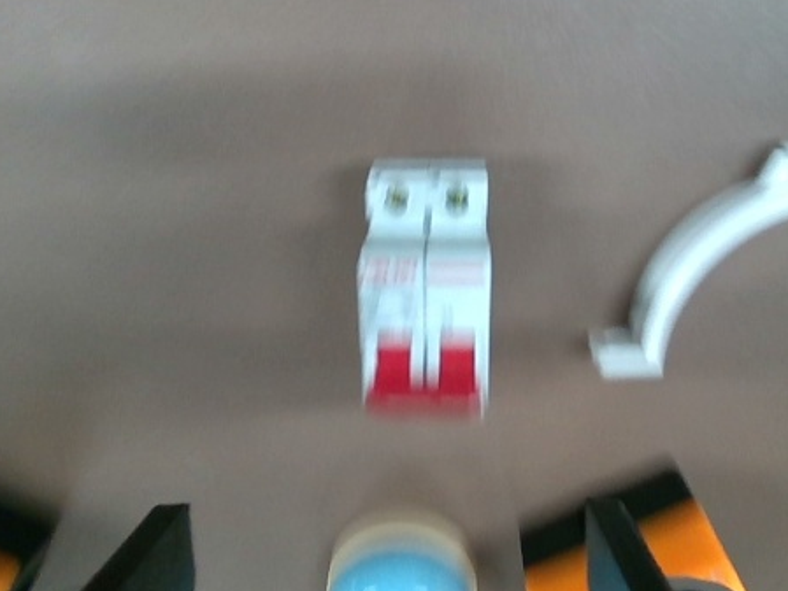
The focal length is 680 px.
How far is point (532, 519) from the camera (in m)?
0.282
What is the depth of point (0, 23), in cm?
22.8
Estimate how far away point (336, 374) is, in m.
0.265
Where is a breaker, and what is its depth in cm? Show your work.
Location: (423, 274)
Endpoints: (358, 288), (490, 288)
Size in pixels = 490 - 358 = 132 px
Real size ≈ 3.6 cm
Distance = focal length × real size / size in pixels = 680 × 3.6 / 132 = 18.5 cm
